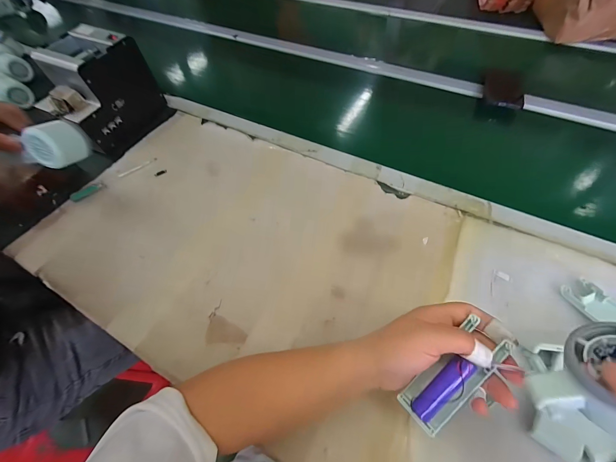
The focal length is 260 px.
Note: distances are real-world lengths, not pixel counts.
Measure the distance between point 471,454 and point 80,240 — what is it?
60.4 cm

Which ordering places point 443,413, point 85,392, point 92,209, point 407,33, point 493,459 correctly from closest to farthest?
point 443,413 < point 493,459 < point 92,209 < point 85,392 < point 407,33

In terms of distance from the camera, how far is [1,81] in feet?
1.777

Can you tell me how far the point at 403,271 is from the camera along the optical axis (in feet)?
1.227

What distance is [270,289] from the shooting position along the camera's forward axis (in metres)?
0.366

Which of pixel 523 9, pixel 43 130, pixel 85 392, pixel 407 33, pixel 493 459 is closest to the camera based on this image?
pixel 493 459

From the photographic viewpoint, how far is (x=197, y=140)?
53.5cm

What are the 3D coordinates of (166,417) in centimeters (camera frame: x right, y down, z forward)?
(-12.1, 16.0, 22.6)

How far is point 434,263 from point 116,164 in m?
0.590

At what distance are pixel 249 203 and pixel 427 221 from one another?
295 millimetres

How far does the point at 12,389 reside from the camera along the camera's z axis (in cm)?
46.5

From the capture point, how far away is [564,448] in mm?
254

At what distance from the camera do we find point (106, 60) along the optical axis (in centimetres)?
45.0

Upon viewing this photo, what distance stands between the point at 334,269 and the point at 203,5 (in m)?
1.316

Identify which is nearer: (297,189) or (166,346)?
(166,346)

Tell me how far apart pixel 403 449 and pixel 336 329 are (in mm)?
133

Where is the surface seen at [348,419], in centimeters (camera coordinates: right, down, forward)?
(4.4, 20.4, 28.7)

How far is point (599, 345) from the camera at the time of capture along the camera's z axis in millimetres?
180

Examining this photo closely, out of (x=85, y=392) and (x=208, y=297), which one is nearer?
(x=208, y=297)

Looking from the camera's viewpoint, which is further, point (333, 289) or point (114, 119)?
point (114, 119)

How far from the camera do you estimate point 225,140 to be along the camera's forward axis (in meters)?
0.533

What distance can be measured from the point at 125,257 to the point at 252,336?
10.72 inches

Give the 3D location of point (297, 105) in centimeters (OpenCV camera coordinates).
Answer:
(-5.1, -57.8, 122.5)
